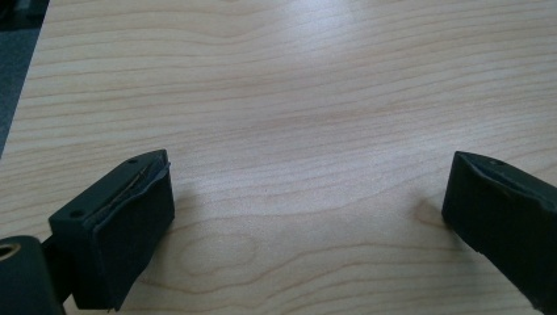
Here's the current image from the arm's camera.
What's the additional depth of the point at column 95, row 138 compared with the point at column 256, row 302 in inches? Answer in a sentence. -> The gap is 1.0 inches.
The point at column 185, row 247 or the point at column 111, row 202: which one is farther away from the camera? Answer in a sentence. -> The point at column 185, row 247 is deeper.
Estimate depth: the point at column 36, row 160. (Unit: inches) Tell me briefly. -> Around 4.2 inches.
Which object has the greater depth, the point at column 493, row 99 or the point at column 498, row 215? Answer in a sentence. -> The point at column 493, row 99 is the farther one.
